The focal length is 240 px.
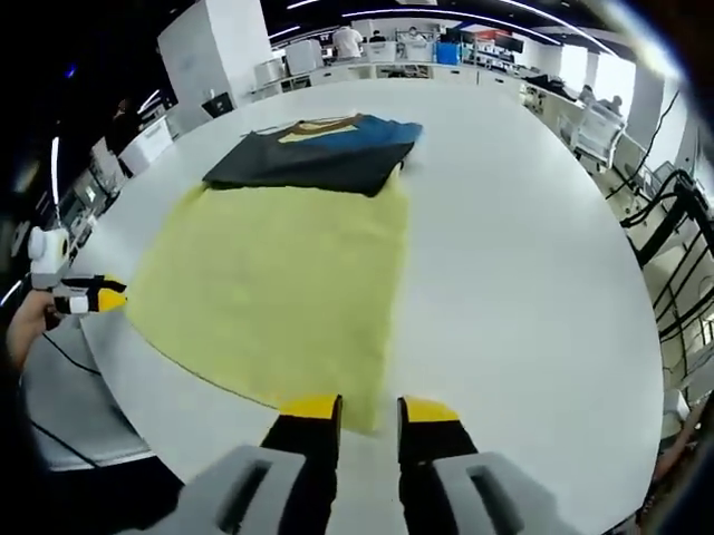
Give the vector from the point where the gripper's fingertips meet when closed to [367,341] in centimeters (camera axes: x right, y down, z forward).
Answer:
(-1.1, -2.3, 1.0)

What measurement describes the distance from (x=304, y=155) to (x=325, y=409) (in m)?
0.303

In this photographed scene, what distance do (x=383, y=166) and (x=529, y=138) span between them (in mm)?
318

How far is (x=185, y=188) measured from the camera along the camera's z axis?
1.074ft

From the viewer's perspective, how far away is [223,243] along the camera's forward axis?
207mm

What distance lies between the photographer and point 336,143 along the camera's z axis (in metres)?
0.285

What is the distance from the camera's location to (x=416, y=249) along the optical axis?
0.170 meters

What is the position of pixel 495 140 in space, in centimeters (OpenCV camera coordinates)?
(20.0, -22.6, 27.1)

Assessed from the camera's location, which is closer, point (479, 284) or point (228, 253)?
point (479, 284)

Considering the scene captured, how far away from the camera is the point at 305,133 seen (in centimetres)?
33.6

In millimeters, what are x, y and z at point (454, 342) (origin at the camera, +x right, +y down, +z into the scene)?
(52, 33, 130)

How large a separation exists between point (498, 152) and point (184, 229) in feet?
1.454

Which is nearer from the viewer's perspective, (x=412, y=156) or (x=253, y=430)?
(x=253, y=430)

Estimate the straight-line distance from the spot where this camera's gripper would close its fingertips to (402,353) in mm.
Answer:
19

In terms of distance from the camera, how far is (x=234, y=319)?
157mm

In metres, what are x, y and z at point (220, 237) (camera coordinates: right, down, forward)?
(-0.156, -0.053, 0.213)

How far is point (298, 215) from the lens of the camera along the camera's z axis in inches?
8.23

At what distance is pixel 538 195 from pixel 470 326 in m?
0.188

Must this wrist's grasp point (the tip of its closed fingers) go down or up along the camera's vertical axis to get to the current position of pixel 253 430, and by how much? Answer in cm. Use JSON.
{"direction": "down", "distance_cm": 3.3}

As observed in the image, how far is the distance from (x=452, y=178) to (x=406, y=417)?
8.87 inches

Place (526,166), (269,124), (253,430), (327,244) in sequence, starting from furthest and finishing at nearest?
(269,124) > (526,166) > (327,244) > (253,430)

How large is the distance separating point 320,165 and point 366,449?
27.8 centimetres

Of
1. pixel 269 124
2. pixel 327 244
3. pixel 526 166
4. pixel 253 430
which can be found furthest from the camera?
pixel 269 124

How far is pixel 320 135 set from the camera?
0.317 meters

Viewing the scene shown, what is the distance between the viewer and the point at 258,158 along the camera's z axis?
299mm

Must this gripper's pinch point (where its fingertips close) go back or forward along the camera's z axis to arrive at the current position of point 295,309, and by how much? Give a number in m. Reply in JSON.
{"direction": "forward", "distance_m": 0.028}

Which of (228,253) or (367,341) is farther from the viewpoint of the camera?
(228,253)
